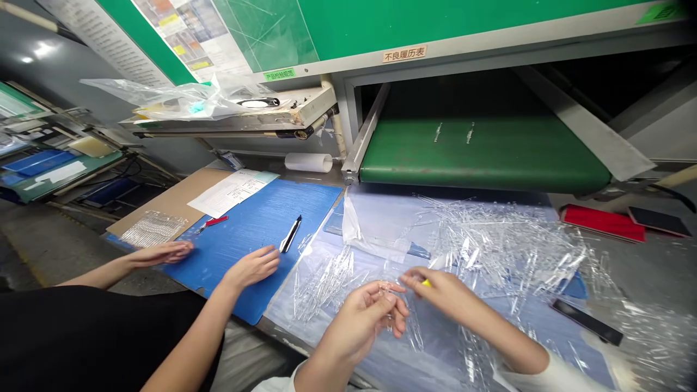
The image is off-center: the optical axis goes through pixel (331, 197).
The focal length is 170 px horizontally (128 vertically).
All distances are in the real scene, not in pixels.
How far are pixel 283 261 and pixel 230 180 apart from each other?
1.782ft

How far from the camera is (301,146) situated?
0.671 meters

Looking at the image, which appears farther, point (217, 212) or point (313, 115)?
point (217, 212)

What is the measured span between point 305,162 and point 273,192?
0.616ft

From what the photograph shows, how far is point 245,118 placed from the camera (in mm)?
375

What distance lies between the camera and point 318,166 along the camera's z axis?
0.616m

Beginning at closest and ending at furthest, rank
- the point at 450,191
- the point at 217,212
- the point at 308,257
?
1. the point at 308,257
2. the point at 450,191
3. the point at 217,212

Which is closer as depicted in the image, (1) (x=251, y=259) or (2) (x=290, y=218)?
(1) (x=251, y=259)

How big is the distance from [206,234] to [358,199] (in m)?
0.504

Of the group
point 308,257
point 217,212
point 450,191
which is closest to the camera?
point 308,257

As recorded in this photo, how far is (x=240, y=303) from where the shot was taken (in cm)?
38.2

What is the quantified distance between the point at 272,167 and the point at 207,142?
1.414ft

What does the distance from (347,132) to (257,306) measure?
0.647m

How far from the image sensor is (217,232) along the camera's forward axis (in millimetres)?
545

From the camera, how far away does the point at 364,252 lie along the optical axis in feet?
1.313

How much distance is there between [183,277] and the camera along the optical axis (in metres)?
0.460

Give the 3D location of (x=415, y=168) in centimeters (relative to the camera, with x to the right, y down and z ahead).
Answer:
(19.2, -8.9, 39.2)

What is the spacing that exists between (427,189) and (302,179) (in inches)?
16.86

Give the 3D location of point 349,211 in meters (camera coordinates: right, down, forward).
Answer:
(0.052, 0.051, 0.488)

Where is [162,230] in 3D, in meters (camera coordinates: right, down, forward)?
(-0.588, 0.149, 0.597)

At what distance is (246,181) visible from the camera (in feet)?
2.338

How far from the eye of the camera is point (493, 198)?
0.448 metres

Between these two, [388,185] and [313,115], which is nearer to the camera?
[313,115]
